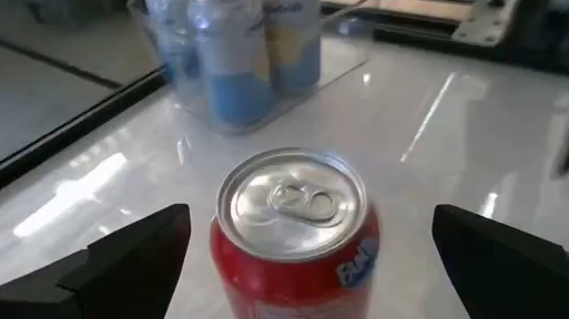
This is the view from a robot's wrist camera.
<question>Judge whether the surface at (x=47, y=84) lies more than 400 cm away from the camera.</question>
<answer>no</answer>
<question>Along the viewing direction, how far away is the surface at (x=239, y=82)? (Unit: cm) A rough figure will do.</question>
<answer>32</answer>
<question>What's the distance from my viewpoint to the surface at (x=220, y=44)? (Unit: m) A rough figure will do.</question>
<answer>0.30</answer>
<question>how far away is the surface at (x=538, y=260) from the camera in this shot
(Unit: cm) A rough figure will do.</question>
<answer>7</answer>
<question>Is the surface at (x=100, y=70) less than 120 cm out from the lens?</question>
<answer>no</answer>
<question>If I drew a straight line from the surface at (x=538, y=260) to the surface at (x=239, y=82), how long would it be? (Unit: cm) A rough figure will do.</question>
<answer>29</answer>
